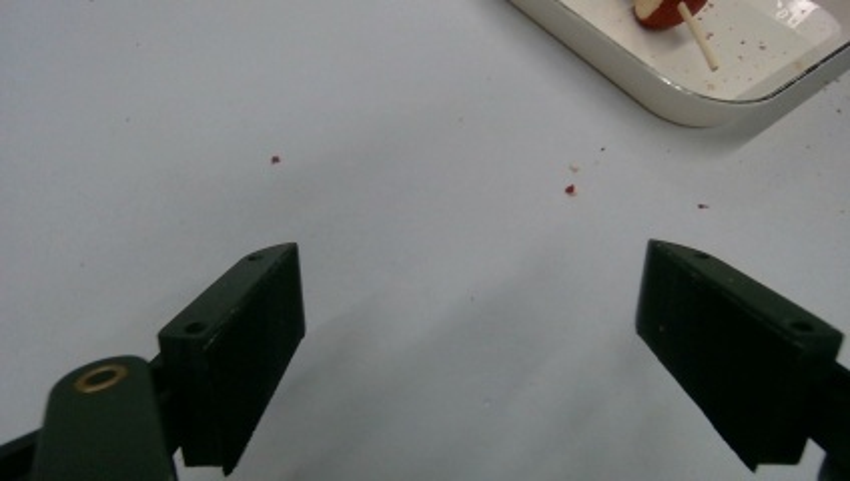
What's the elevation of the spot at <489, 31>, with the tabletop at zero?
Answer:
0 mm
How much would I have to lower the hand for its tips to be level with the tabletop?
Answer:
17 mm
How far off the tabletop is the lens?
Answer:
117 mm
